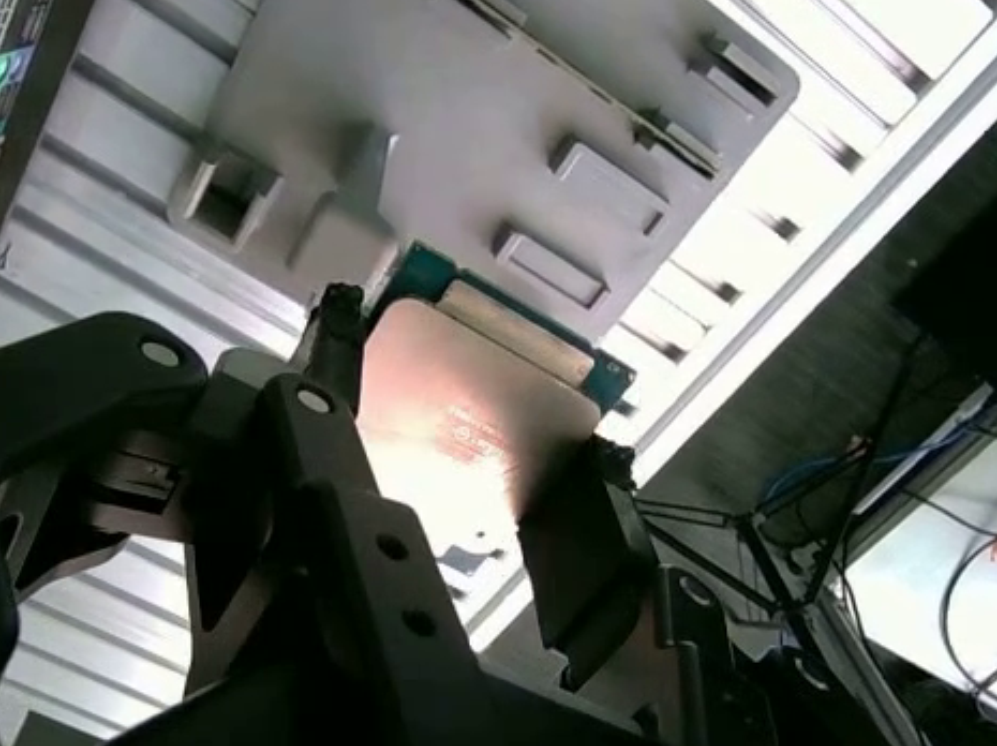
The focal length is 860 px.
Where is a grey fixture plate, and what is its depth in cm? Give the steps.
Position in the image: (361, 43)
Endpoints: (216, 97), (740, 164)
Size in the image = sqrt((740 - 216)^2 + (164 - 97)^2) = 528 px
Physical size ≈ 23.9 cm
Distance from the camera = focal length * physical size / size in the image = 860 * 23.9 / 528 = 38.9 cm
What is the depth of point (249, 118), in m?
0.382
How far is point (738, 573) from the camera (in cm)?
148.1
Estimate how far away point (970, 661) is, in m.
1.547
